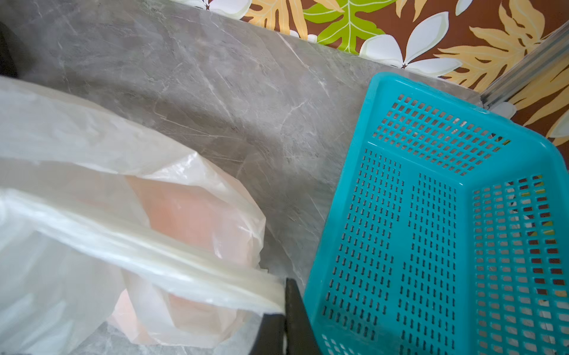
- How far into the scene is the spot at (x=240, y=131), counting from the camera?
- 338 millimeters
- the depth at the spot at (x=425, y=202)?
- 324 millimeters
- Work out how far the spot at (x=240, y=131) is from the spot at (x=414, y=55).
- 451 millimeters
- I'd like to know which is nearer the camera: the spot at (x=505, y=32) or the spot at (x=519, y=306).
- the spot at (x=519, y=306)
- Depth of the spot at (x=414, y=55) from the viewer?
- 471 millimeters
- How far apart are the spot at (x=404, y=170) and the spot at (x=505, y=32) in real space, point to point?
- 353 millimeters
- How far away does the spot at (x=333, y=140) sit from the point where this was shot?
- 356 millimeters
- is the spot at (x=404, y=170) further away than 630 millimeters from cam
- no
